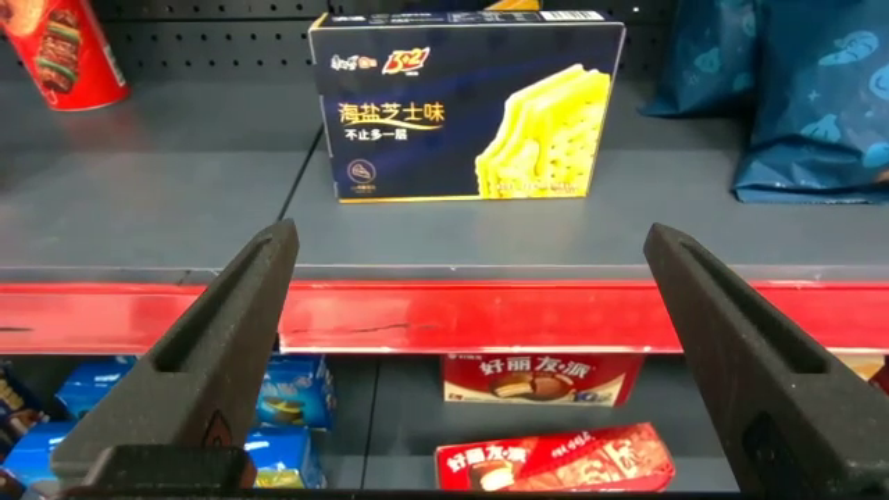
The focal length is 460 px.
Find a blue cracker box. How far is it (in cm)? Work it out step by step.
Pixel: (464, 92)
Opposite edges: (323, 109), (607, 102)
Apparent size = √((607 - 323)² + (109 - 102)²) = 284 px
True size ≈ 16.6 cm
Depth = focal length · true size / apparent size = 460 · 16.6 / 284 = 26.9 cm
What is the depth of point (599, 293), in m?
0.25
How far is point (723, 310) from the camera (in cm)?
9.2
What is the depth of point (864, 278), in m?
0.25
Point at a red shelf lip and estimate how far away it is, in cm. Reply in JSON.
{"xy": [347, 317], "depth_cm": 25.4}
